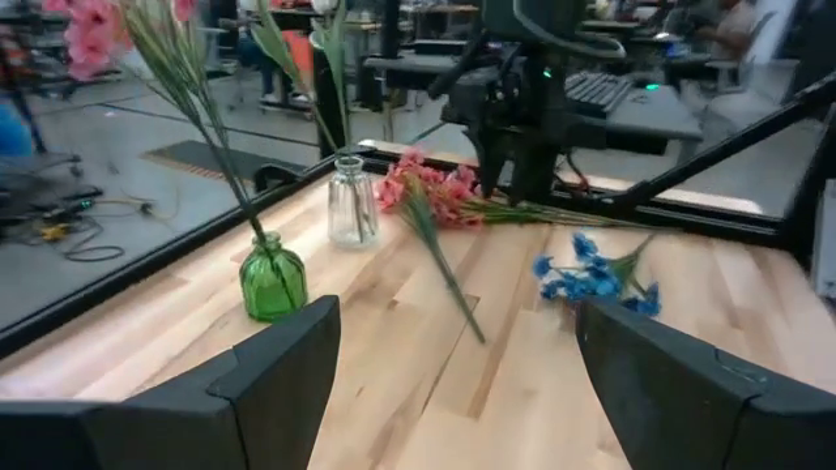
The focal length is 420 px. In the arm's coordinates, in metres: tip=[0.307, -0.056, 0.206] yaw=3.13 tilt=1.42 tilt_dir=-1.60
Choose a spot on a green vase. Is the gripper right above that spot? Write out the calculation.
Green vase: at (274, 294)
Where the gripper would land: below the picture
Offset right in the picture ≈ -0.140 m
Offset up in the picture ≈ 0.251 m
Picture right, in the arm's axes = (cos(yaw), sin(yaw)) = (cos(3.13), sin(3.13)) = (-1.000, 0.012)
Picture up, in the arm's axes = (-sin(yaw), cos(yaw)) = (-0.012, -1.000)
Move = offset right × picture right + offset up × picture up = -0.140 × (-1.000, 0.012) + 0.251 × (-0.012, -1.000) = (0.137, -0.253) m
New position = tip + move = (0.307, -0.056) + (0.137, -0.253) = (0.444, -0.309) m
Distance to move = √(0.137² + (-0.253)²) = 0.288 m
Lined up (within 0.02 m)? 0.288 ≥ 0.02, so no
